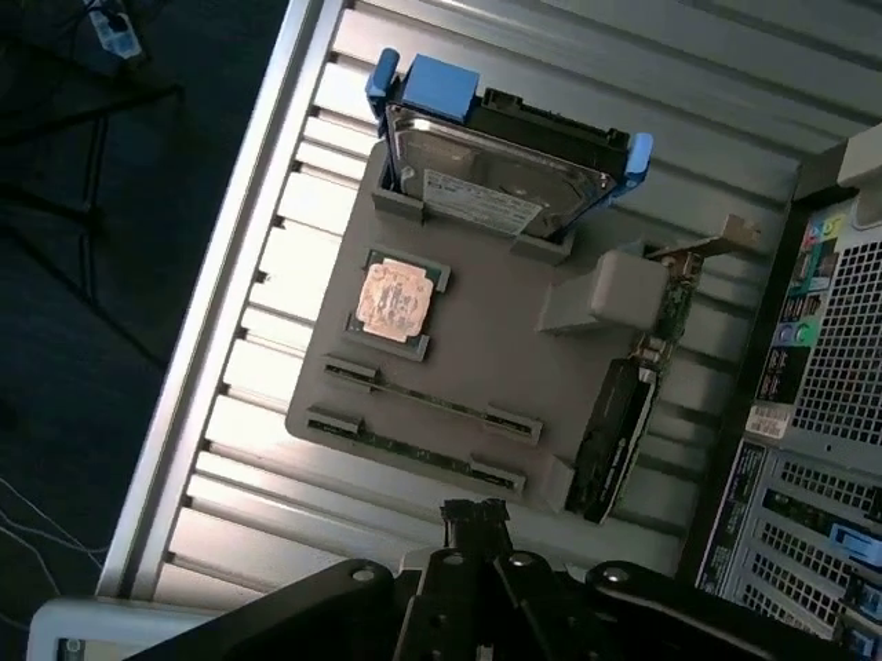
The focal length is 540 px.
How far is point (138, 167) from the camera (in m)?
1.185
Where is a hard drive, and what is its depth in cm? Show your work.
Pixel: (491, 161)
Opposite edges: (376, 114), (614, 199)
Span in the image = √((614 − 376)² + (199 − 114)²) = 253 px
True span ≈ 11.0 cm
Distance = focal length × true span / span in the image = 540 × 11.0 / 253 = 23.5 cm
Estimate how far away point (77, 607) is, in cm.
33.5
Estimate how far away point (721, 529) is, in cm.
35.6
